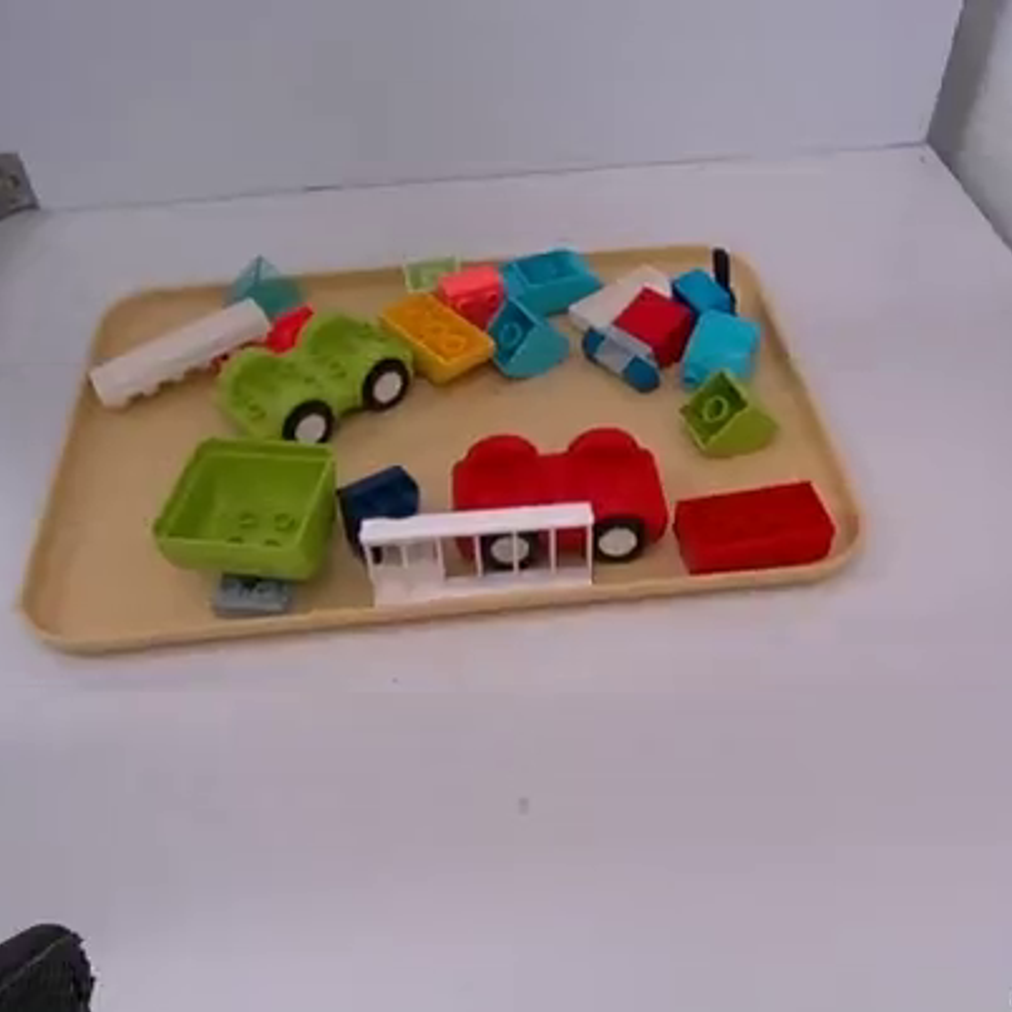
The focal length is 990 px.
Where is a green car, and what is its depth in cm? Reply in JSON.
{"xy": [343, 366], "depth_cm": 50.5}
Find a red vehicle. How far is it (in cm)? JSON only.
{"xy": [607, 472], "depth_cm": 44.8}
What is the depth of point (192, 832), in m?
0.370
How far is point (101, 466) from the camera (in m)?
0.494
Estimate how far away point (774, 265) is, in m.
0.612
